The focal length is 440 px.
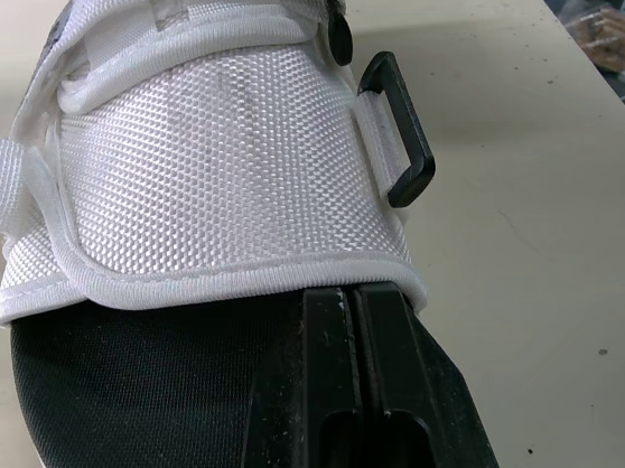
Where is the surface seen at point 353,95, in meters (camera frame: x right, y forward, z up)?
(0.011, 0.117, 0.036)

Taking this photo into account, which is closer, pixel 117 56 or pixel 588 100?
pixel 117 56

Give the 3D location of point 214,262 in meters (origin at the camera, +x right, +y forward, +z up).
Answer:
(-0.018, 0.079, -0.005)

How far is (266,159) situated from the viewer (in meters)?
0.089

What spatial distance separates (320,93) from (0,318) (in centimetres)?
9.0

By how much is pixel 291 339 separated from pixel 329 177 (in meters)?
0.038

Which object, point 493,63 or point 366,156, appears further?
point 493,63

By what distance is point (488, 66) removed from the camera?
195 mm

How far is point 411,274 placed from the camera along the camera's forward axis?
0.090 metres

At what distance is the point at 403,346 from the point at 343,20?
8.9 cm

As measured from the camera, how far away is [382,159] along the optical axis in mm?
100

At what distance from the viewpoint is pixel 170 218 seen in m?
0.085

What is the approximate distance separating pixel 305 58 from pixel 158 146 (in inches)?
1.60

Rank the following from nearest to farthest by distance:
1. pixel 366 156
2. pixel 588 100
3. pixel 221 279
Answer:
pixel 221 279 < pixel 366 156 < pixel 588 100

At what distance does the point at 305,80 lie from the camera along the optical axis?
10.3 cm

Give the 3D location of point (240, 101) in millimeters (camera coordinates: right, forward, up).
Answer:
(-15, 93, 28)

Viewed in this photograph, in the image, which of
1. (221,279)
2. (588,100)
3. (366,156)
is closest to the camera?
(221,279)

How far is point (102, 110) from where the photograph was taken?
0.103m

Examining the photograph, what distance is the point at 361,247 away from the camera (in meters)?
0.084

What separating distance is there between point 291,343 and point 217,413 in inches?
1.31

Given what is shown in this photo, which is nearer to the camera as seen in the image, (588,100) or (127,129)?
(127,129)

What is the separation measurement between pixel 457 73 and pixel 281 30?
0.116 m

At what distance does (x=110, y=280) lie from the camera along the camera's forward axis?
83 mm
